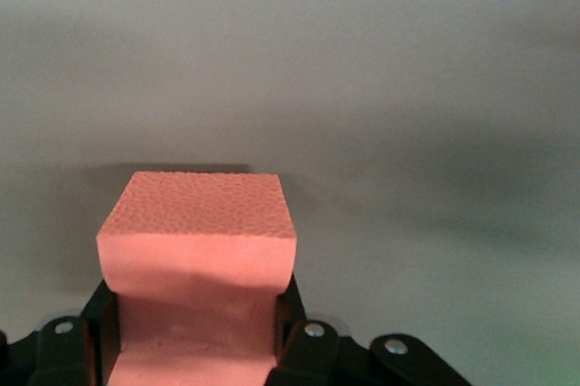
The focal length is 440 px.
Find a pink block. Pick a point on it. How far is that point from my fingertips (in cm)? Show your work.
Where the fingertips would meet: pixel (200, 304), depth ~ 16.4 cm
Pink block: pixel (198, 246), depth ~ 13.1 cm
Forward = object depth - fingertip depth = 13.1 - 16.4 = -3.3 cm
Right of the fingertips ~ 0.1 cm
Down from the fingertips ~ -3.0 cm
Straight-line distance = sqrt(forward**2 + right**2 + down**2) = sqrt((-3.3)**2 + 0.1**2 + (-3.0)**2) = 4.5 cm
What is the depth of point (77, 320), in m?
0.118
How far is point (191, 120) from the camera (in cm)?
19.1
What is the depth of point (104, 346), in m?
0.125
